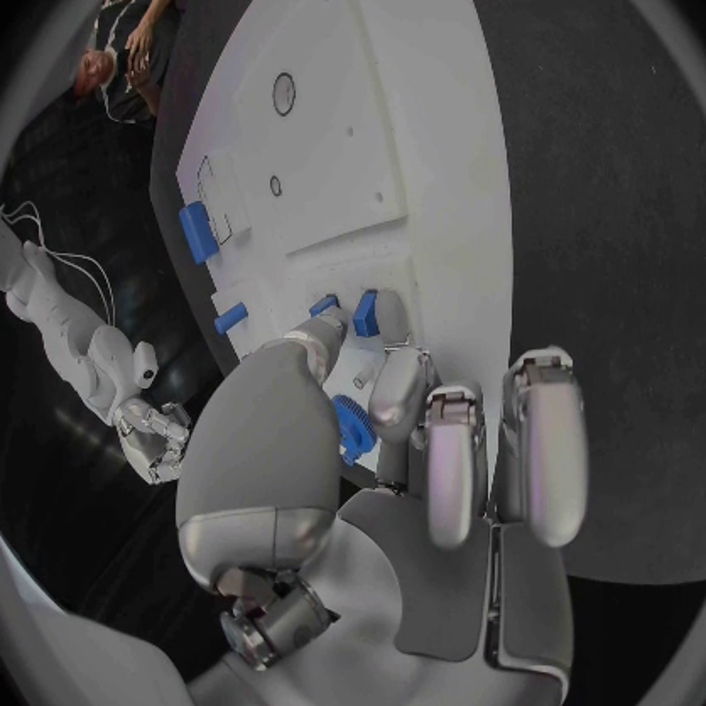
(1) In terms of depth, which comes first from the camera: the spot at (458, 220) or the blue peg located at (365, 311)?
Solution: The spot at (458, 220).
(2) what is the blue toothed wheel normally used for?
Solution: passing on turning motion in a machine
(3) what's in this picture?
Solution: a robot hand with grey and silver fingers is reaching over a white board with several blue parts on it, while another robot arm and a person are visible on the left.
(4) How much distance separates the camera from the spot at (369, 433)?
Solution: ~21.7cm.
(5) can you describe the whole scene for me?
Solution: it's a wide, round-edged view from a robot's wrist, with its grey fingers reaching toward blue pieces on a white work surface. a second white robot arm sits on the left against a dark background. a person in dark clothing is at the top left.
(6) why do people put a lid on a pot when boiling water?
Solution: it keeps the heat in so the water boils faster.
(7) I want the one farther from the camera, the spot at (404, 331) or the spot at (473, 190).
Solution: The spot at (404, 331).
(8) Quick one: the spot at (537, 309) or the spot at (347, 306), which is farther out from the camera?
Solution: The spot at (347, 306).
